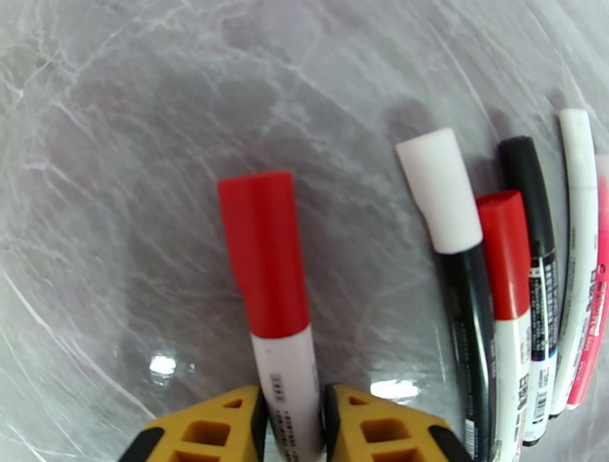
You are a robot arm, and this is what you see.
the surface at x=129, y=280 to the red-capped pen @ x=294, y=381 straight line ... 0.054 m.
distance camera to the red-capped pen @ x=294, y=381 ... 0.074 m.
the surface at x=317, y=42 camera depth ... 0.078 m.
